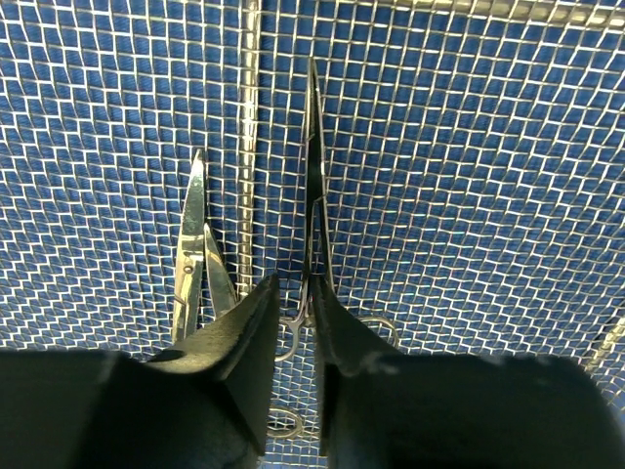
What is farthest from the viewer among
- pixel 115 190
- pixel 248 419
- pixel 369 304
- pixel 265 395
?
pixel 369 304

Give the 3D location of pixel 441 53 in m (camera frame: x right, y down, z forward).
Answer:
(0.036, -0.051, 0.105)

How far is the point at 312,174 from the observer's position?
0.13 meters

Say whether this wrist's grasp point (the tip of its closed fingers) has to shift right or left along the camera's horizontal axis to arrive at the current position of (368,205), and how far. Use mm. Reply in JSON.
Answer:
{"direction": "right", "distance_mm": 25}

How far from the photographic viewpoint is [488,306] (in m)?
0.15

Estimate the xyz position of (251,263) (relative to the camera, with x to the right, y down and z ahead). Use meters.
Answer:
(-0.023, 0.009, 0.148)

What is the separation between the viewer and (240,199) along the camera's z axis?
0.13 meters

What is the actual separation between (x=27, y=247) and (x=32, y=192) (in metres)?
0.03

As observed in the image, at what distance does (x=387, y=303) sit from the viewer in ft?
0.51

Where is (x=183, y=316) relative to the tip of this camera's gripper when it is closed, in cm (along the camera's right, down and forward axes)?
(-4.9, 1.5, 1.2)

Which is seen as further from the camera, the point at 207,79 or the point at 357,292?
the point at 357,292

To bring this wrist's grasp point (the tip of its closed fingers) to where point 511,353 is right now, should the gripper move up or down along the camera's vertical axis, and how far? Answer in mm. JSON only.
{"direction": "down", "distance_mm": 33}

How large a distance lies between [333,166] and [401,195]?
25 mm

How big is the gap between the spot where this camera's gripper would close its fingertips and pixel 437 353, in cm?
7.3

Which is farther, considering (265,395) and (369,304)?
(369,304)

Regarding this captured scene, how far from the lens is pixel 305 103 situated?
114 mm

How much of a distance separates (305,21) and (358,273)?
0.09 m

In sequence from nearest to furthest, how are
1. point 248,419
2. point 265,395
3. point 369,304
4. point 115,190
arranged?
point 248,419
point 265,395
point 115,190
point 369,304

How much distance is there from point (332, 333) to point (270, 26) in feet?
0.27

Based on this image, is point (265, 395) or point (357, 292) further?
point (357, 292)

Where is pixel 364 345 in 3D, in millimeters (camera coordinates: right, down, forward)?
(11, 22, 80)

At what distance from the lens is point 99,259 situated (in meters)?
0.15

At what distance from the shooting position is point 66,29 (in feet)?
0.35

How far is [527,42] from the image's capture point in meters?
0.10

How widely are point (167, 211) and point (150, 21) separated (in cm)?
6.0

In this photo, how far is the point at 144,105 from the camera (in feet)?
0.38

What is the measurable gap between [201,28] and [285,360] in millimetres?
137
